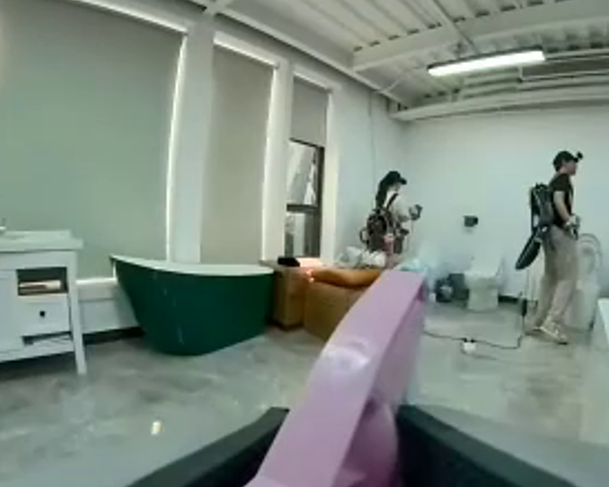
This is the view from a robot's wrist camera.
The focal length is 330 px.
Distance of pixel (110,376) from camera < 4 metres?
Yes
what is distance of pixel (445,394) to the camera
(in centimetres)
Estimated at 166.4 centimetres.
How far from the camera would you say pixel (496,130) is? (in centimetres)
Depth: 374.1 centimetres.
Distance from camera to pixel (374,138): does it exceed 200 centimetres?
Yes
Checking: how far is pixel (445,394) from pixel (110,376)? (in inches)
About 76.7 inches, straight-line.
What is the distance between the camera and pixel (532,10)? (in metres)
The depth is 2.149 metres.
